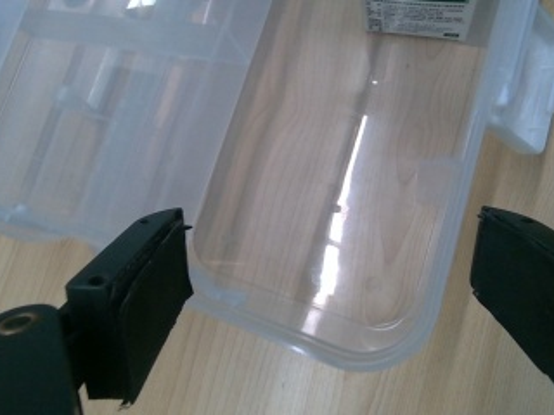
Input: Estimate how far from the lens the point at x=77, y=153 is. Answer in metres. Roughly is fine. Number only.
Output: 0.37
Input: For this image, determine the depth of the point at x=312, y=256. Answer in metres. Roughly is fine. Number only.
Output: 0.27
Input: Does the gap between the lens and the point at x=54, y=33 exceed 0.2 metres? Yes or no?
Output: Yes.
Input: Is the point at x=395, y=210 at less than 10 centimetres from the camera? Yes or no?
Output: No.
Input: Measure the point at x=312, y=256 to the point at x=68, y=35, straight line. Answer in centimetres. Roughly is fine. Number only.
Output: 35
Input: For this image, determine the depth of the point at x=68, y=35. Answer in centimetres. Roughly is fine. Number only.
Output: 40
